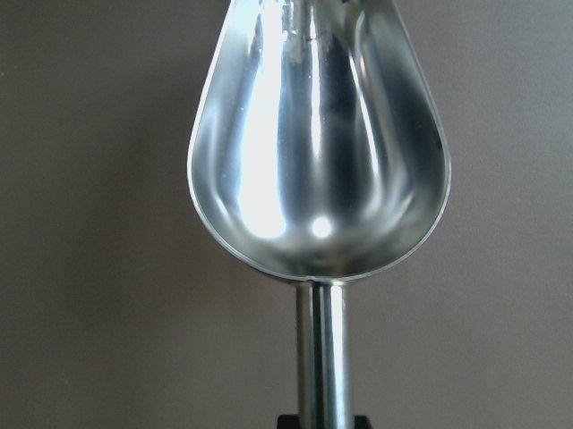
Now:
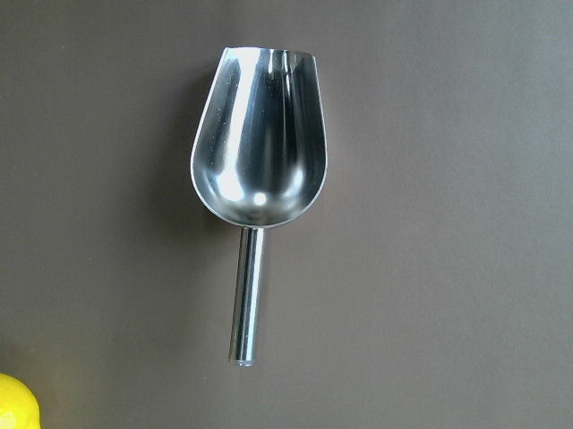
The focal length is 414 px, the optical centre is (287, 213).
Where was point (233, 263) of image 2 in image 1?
[292, 360]
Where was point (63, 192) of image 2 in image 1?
[26, 284]
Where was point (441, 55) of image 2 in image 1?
[547, 35]
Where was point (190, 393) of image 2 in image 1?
out of view
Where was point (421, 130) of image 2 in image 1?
[535, 137]
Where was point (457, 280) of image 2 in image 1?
out of view
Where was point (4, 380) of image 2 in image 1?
out of view
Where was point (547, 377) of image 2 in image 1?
out of view
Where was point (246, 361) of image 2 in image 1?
out of view
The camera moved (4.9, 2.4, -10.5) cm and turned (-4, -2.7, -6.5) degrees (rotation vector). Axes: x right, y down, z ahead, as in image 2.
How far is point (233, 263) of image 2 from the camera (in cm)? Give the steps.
Match in image 1: (292, 360)
Lens distortion: small
Without the rotation = (292, 360) rotated by (4, 2.7, 6.5) degrees = (296, 329)
Disparity in y = 329 - 263 = 66 px
Pixels from centre = 329 - 213 = 116 px
Depth = (focal length × move down - pixels from centre × move ahead) / disparity = (414 × 2.4 - 116 × (-10.5)) / 66 = (993.6 - (-1218)) / 66 = 2211.6 / 66 = 33.5 cm
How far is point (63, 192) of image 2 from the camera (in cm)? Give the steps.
Match in image 1: (26, 284)
Lens distortion: small
Without the rotation = (26, 284) rotated by (4, 2.7, 6.5) degrees = (50, 225)
Disparity in y = 225 - 192 = 33 px
Pixels from centre = 225 - 213 = 12 px
Depth = (focal length × move down - pixels from centre × move ahead) / disparity = (414 × 2.4 - 12 × (-10.5)) / 33 = (993.6 - (-126)) / 33 = 1119.6 / 33 = 33.9 cm
